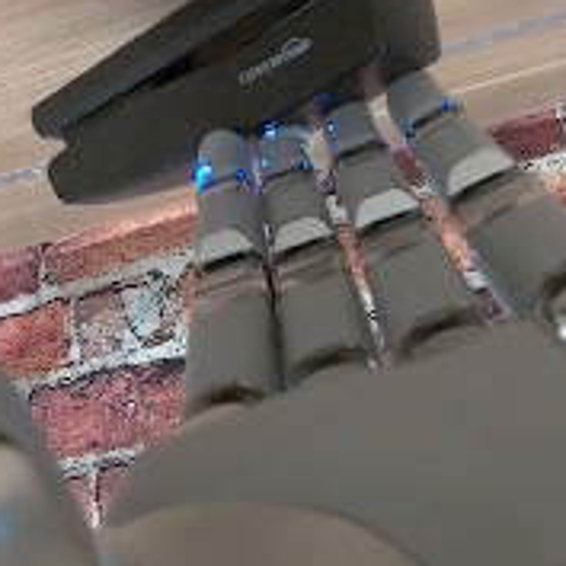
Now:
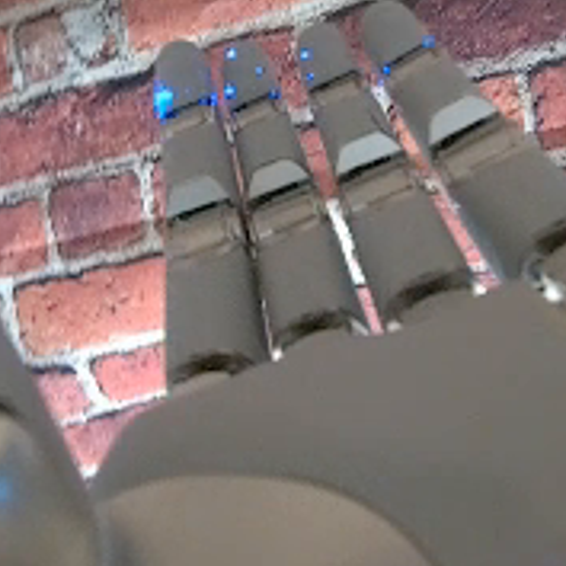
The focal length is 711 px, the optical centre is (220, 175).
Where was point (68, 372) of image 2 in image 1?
out of view
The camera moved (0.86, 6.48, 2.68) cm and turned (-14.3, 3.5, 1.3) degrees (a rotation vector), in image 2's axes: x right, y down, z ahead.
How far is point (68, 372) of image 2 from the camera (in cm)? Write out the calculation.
Same point in image 1: out of view, so can't triangulate
Depth by eye ≈ 60.3 cm
